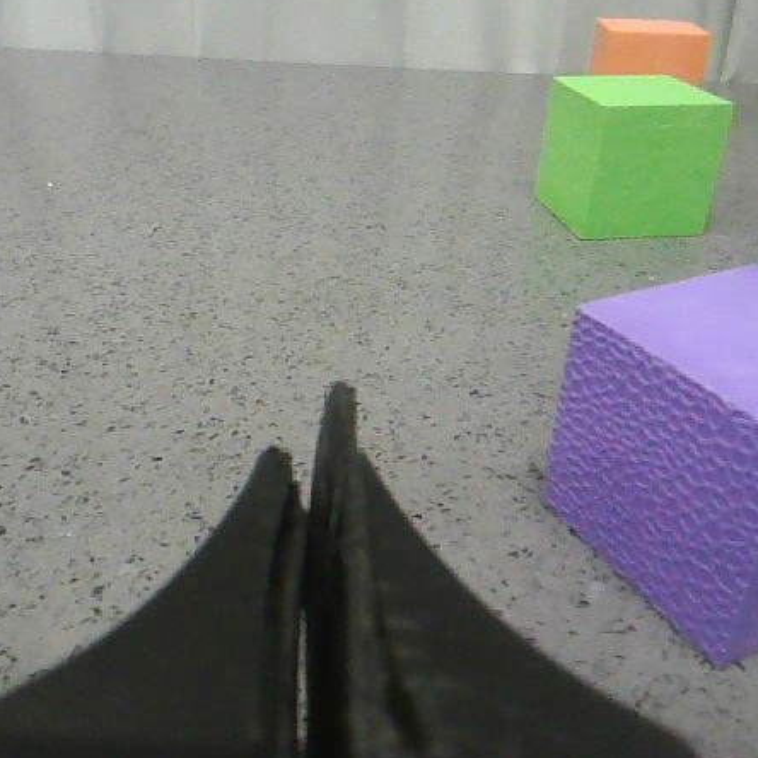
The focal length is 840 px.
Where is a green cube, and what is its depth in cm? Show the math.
Location: (634, 144)
Opposite edges: (542, 157), (721, 157)
Apparent size = 721 − 542 = 179 px
Real size ≈ 8.1 cm
Depth = focal length × real size / apparent size = 840 × 8.1 / 179 = 38.0 cm
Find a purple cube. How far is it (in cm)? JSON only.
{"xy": [709, 460], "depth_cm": 17.0}
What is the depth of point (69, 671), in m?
0.06
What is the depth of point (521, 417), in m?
0.26
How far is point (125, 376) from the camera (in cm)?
27.6
